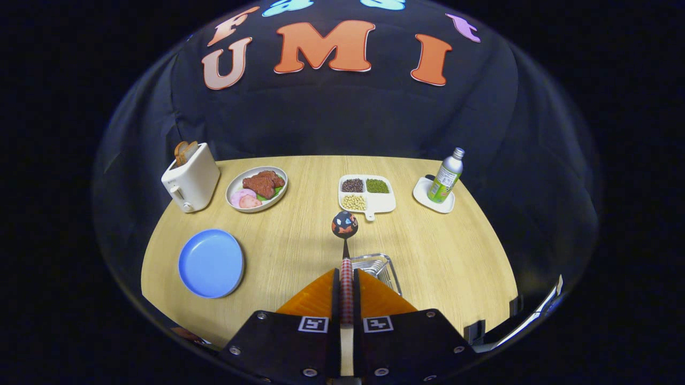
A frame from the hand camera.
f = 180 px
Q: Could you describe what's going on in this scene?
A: A gripper is holding a utensil over a light wooden table set against a dark backdrop with colourful letters. On the table are a toaster with bread in it, a dish of food, an empty plate, a divided dish of small pieces and a bottle standing on a small white dish.
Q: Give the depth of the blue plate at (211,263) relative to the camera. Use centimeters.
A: 29.8
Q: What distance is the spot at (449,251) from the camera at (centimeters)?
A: 35.6
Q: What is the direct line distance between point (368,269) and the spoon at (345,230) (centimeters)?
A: 15.4
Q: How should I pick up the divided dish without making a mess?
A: Keep it level and lift it slowly by its edges so the small pieces in its compartments don't spill or mix.
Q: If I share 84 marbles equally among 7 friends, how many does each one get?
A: Each friend gets 12 marbles, because 84 divided by 7 is 12.
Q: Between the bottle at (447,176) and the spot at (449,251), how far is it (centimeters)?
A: 21.8
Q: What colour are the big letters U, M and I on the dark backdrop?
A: Mostly orange, with a paler U
